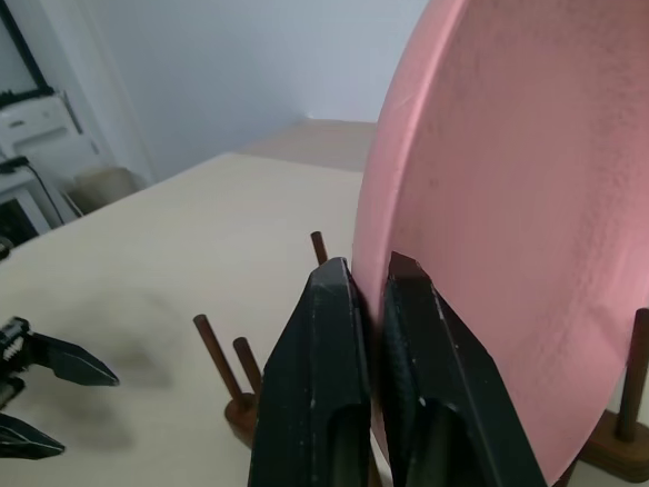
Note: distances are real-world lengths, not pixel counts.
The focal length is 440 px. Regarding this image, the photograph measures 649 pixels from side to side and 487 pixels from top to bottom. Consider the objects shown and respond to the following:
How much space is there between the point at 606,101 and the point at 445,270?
0.10 metres

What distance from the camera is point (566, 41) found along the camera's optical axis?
0.432ft

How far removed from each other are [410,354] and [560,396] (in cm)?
13.8

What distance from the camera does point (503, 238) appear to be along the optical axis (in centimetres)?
13.9

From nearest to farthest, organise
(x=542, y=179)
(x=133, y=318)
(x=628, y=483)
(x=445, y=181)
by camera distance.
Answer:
(x=445, y=181), (x=542, y=179), (x=628, y=483), (x=133, y=318)

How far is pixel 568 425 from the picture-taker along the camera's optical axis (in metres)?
0.16

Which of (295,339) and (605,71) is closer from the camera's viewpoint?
(295,339)

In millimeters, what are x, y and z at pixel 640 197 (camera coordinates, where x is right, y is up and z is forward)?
(132, 19, 183)

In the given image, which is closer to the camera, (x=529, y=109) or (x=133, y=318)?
(x=529, y=109)

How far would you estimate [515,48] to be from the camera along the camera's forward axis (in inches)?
4.53

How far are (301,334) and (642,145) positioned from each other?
0.18m

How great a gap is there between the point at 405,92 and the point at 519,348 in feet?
0.41

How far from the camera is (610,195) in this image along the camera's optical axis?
7.15 inches

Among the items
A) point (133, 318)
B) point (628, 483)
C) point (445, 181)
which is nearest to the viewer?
point (445, 181)

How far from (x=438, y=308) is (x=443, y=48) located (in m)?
0.04

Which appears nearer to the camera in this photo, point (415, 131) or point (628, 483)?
point (415, 131)

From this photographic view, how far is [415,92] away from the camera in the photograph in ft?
0.23

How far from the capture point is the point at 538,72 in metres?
0.13

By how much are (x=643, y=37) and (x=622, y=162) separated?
0.05 m

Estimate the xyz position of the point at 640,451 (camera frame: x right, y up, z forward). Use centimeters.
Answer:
(14.8, -9.8, 20.7)

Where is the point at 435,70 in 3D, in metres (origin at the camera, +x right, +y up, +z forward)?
(0.017, 0.027, 0.069)

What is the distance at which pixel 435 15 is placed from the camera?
0.07 meters

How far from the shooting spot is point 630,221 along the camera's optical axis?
0.19 m
